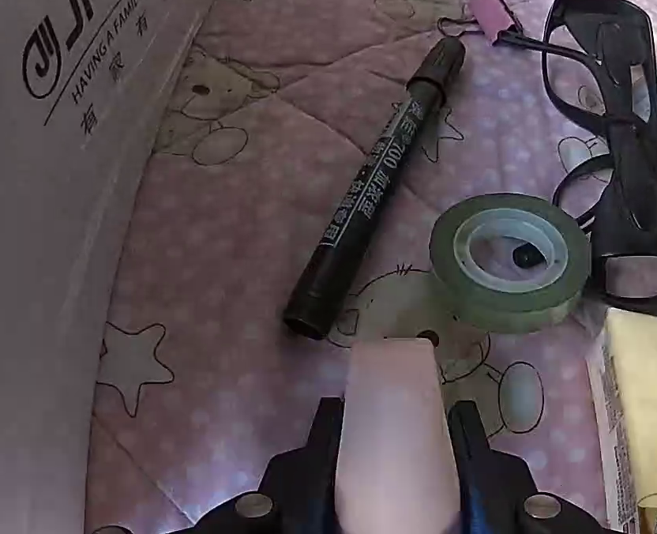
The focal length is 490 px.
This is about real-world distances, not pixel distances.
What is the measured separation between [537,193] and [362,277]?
0.233 ft

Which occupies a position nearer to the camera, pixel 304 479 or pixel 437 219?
pixel 304 479

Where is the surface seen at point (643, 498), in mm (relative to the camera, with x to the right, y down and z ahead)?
(68, 51, 81)

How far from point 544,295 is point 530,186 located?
0.052 meters

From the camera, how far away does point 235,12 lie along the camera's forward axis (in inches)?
8.04

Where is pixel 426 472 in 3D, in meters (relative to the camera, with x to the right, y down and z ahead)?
(0.018, 0.040, 0.086)

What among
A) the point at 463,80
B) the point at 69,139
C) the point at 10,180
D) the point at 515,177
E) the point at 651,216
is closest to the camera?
the point at 10,180

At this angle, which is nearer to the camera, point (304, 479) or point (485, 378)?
point (304, 479)

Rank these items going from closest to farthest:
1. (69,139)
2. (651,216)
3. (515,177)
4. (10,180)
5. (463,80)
(10,180), (69,139), (651,216), (515,177), (463,80)

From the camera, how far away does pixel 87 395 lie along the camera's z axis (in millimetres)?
122

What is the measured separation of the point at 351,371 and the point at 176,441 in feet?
0.173

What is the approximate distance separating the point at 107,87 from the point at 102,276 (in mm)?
54

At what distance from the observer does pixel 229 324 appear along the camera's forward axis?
5.40 inches

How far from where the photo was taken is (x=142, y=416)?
125 mm

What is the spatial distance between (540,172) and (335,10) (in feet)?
0.395

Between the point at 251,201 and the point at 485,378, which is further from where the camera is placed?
the point at 251,201

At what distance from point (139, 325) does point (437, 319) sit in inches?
3.48

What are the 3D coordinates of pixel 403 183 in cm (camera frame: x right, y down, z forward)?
(2.5, -2.8, 15.9)

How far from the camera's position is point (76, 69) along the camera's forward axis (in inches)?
3.96

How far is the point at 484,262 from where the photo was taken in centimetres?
14.6

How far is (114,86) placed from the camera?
0.123 metres

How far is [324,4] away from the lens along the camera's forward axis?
206 millimetres

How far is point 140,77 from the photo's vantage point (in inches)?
5.54
